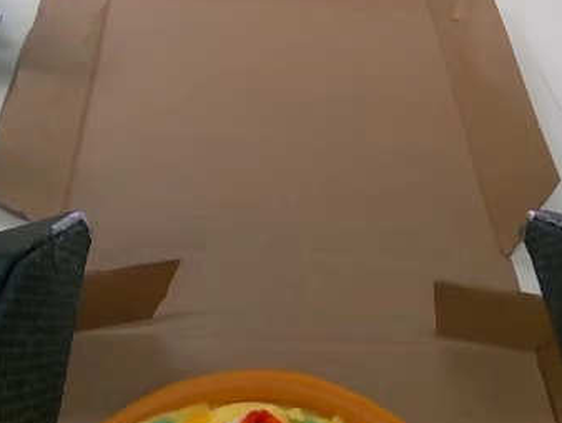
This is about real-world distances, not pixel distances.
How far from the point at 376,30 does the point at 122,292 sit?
0.233 metres

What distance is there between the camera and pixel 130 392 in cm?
25.8

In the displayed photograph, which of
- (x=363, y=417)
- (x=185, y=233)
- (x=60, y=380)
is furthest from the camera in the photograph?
(x=185, y=233)

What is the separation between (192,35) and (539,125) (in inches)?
8.03

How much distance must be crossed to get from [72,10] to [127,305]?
0.661ft

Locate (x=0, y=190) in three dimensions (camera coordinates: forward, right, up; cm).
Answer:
(30.2, -13.2, 1.0)

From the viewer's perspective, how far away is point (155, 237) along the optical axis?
297 mm

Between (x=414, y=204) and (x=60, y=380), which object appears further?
(x=414, y=204)

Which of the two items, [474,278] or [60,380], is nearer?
[60,380]

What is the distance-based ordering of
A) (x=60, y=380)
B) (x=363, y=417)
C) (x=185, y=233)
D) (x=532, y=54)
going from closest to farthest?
(x=60, y=380) < (x=363, y=417) < (x=185, y=233) < (x=532, y=54)

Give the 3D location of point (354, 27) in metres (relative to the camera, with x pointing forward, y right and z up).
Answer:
(0.401, 0.046, 0.114)

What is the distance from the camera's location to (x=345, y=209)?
12.59 inches

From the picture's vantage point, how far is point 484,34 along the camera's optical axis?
1.257 feet

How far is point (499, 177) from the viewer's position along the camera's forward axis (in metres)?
0.332

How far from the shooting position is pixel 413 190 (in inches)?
13.02

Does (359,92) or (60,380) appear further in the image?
(359,92)

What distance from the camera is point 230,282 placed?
0.289 metres

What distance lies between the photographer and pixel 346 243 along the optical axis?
1.009ft

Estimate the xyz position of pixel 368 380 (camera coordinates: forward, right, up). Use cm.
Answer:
(26.7, 3.5, -6.8)

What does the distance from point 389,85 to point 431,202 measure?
0.083m

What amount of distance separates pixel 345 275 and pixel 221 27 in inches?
7.01

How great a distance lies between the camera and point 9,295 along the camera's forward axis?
0.069m

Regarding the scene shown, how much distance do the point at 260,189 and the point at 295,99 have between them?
0.219 ft
